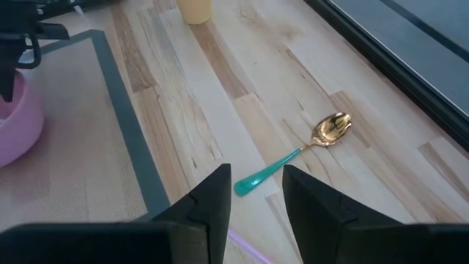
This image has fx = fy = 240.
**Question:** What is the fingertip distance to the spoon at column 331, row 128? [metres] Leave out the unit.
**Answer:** 0.217

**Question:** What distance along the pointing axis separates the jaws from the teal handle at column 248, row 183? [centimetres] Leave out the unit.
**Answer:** 14.3

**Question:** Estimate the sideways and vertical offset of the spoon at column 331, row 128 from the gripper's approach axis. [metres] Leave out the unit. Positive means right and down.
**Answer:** (0.109, 0.043)

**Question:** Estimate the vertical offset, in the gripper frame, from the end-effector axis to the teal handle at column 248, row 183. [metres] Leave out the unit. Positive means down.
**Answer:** 0.096

